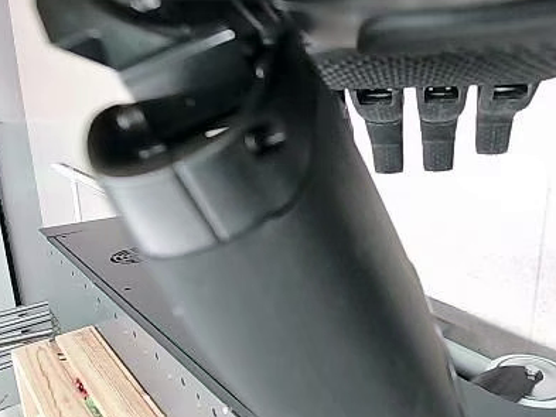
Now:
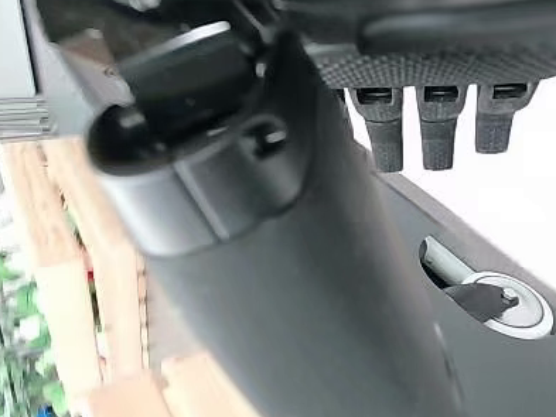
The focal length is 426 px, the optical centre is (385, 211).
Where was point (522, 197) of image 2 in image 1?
[513, 277]
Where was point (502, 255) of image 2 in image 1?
[513, 336]
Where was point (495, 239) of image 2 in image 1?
[502, 323]
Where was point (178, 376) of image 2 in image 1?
out of view
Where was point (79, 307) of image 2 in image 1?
out of view
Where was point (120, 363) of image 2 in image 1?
out of view
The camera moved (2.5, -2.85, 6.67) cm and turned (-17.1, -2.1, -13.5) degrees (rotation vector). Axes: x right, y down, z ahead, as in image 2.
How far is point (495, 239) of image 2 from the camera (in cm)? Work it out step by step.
In image 1: (502, 323)
Lens distortion: small
With the camera's turn undone = (502, 323) rotated by (17.1, 2.1, 13.5) degrees = (500, 220)
Shift in y = 220 − 239 = -19 px
Pixels from centre = 220 − 211 = 9 px
Depth = (focal length × move down − pixels from centre × move ahead) ÷ shift = (426 × (-2.85) − 9 × 6.67) ÷ (-19) = (-1214.1 − 60.03) ÷ (-19) = -1274.13 ÷ (-19) = 67.1 cm
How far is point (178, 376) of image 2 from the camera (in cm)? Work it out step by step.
In image 1: out of view, so can't triangulate
Estimated depth ≈ 43.5 cm
